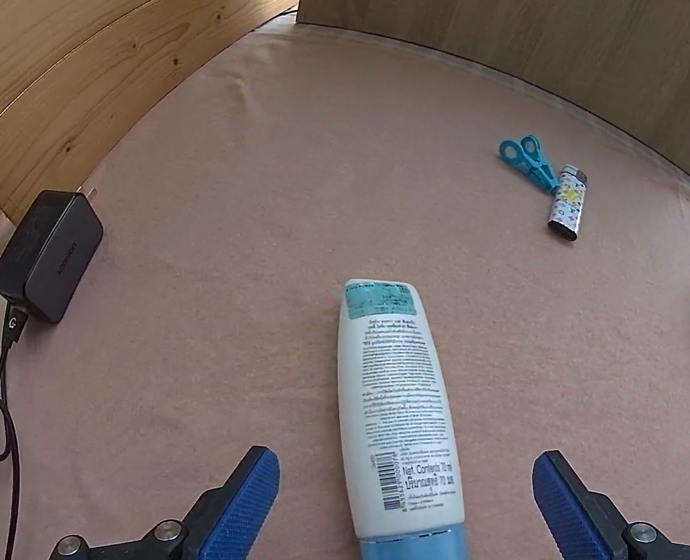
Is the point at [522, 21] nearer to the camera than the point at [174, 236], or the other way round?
The point at [174, 236], by the look of it.
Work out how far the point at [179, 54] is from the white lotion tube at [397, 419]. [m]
They're about 0.348 metres apart.
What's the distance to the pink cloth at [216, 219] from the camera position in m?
Estimated at 0.227 metres.
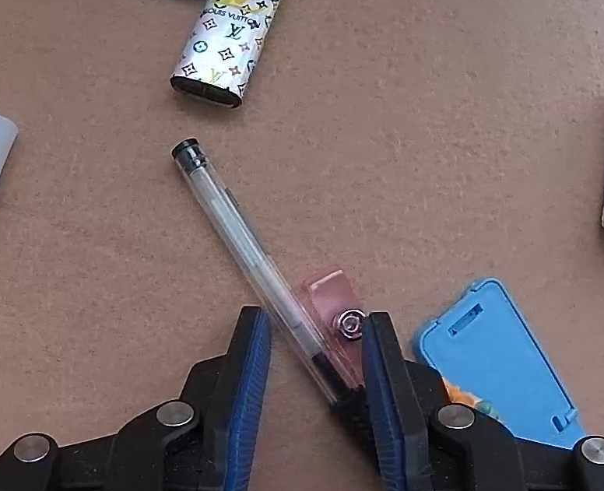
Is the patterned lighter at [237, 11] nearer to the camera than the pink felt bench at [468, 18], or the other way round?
The patterned lighter, by the look of it.
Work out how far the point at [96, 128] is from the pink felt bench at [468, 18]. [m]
They're about 0.151 metres apart.
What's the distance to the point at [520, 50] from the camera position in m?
Estimated at 0.179 metres.
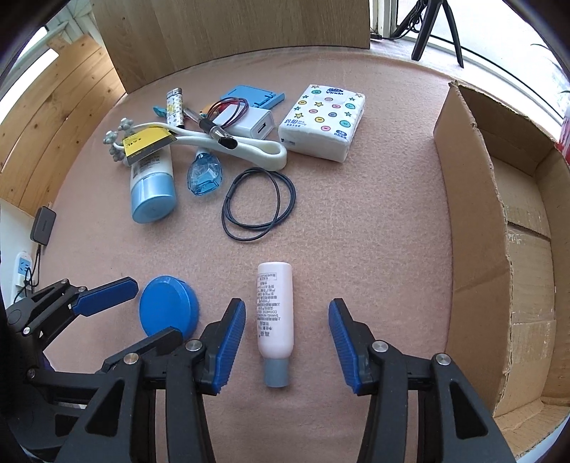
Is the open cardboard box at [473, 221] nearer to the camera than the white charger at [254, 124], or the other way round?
The open cardboard box, by the look of it.
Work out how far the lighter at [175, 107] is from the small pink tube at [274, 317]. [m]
They're about 0.266 metres apart.
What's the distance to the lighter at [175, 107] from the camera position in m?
Estimated at 0.209 metres.
